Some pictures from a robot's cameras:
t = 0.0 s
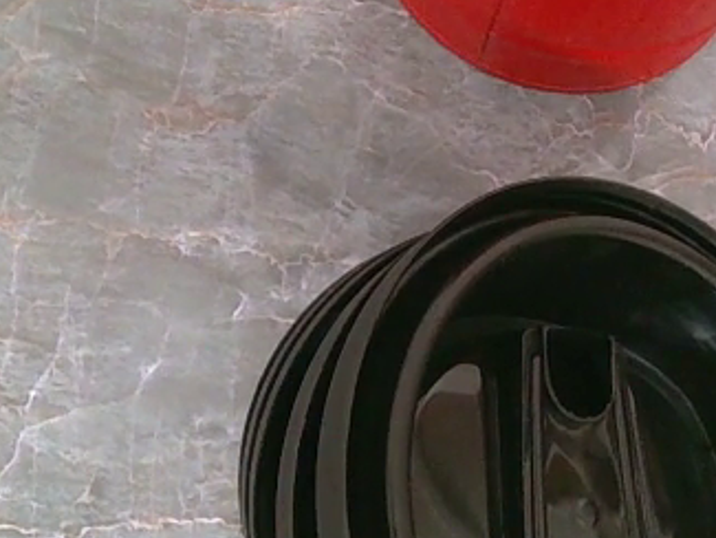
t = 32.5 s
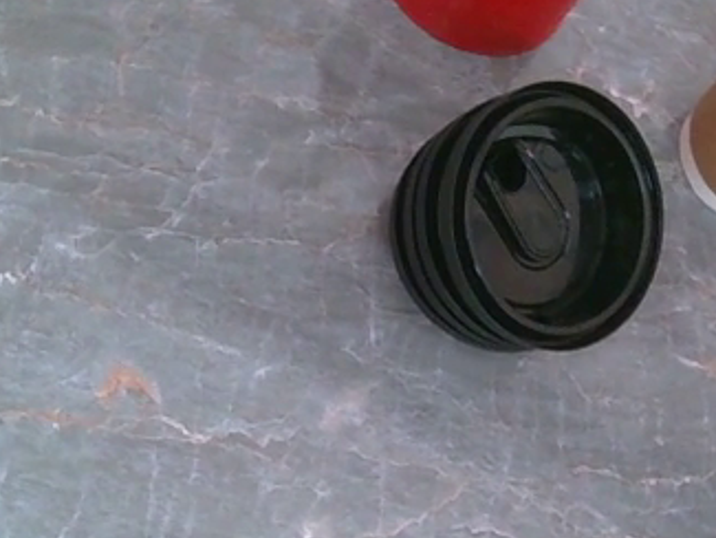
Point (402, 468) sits 12.2 inches from the camera.
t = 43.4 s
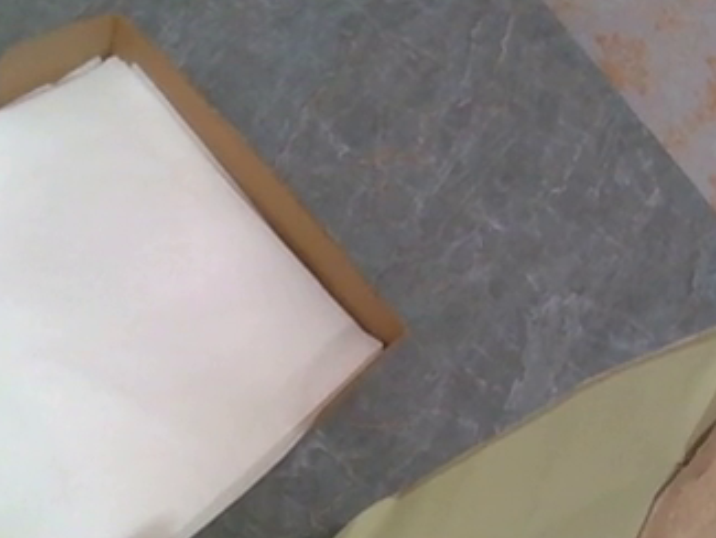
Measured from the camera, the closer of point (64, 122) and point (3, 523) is point (3, 523).
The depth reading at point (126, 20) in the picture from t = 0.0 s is 7.6 inches.
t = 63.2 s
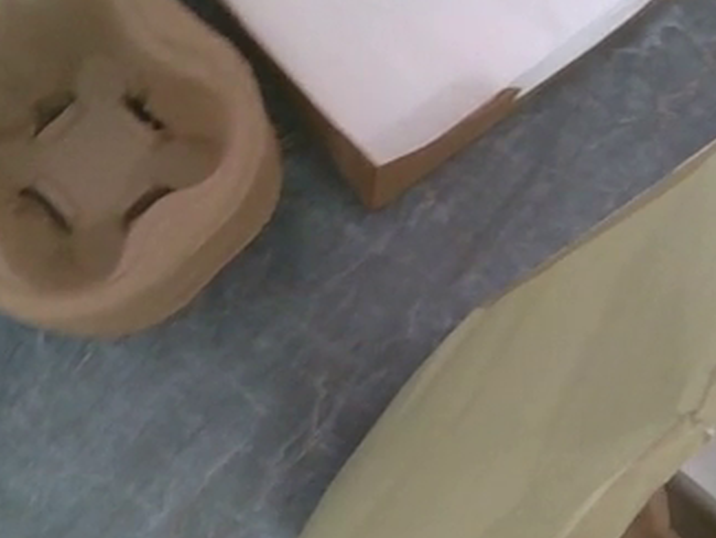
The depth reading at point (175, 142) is 12.1 inches.
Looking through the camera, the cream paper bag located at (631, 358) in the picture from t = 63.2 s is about 3.7 inches away.
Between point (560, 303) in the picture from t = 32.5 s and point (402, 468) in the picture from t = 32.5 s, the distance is 3.3 inches.
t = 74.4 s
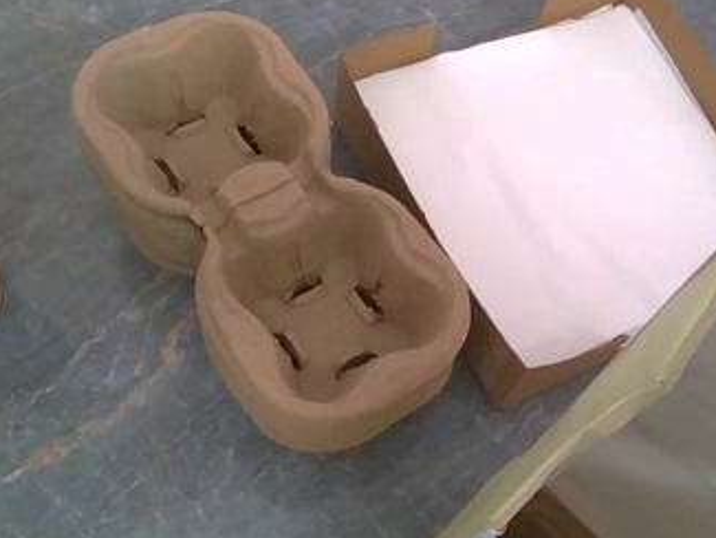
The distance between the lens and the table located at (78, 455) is 16.8 inches.
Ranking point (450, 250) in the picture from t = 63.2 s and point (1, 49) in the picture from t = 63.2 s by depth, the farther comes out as point (450, 250) in the picture from t = 63.2 s.
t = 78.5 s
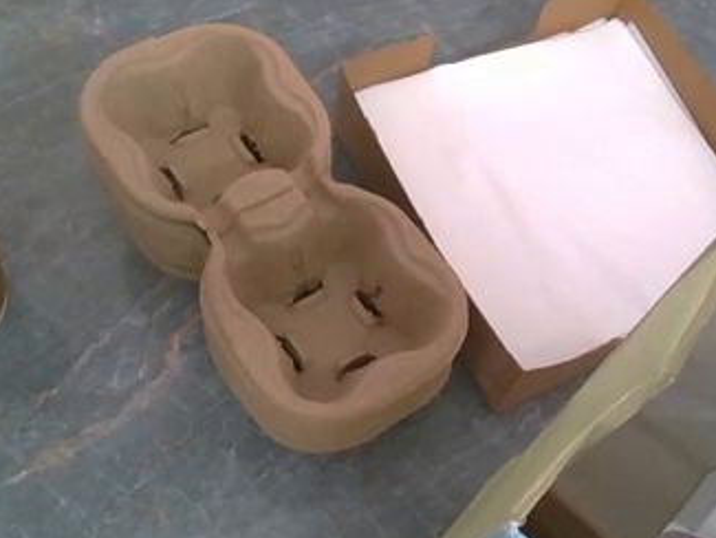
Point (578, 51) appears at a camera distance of 21.8 inches.
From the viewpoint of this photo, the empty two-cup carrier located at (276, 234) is 15.8 inches away.
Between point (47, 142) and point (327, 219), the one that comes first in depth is point (327, 219).
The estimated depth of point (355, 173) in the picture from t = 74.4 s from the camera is 20.0 inches.
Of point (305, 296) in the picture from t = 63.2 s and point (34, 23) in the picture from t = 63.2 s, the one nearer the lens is point (34, 23) in the picture from t = 63.2 s.
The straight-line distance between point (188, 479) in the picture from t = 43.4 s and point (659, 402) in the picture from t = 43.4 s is 8.8 inches.
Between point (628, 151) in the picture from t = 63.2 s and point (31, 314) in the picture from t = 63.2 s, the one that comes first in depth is point (31, 314) in the picture from t = 63.2 s.
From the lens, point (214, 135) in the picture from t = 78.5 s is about 18.4 inches away.
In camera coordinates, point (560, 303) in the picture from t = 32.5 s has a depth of 12.1 inches.
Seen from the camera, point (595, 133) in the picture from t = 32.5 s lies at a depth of 11.9 inches.
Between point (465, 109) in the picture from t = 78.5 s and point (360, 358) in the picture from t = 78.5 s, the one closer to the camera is point (360, 358) in the picture from t = 78.5 s.
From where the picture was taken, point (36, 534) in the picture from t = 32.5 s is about 11.0 inches away.
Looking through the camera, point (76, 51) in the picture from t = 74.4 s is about 21.2 inches away.
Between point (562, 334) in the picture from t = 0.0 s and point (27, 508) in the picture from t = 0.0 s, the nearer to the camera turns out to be point (562, 334) in the picture from t = 0.0 s.
